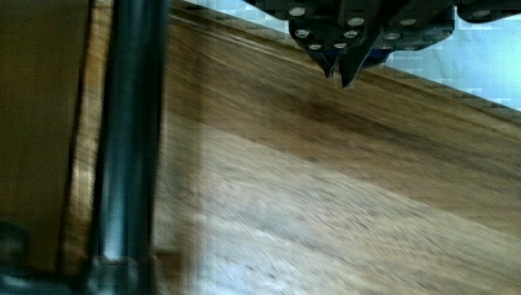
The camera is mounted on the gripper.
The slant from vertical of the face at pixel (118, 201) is 79°.
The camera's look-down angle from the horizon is 79°.
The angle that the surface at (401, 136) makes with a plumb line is 90°.
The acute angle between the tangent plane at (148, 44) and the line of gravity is 59°.
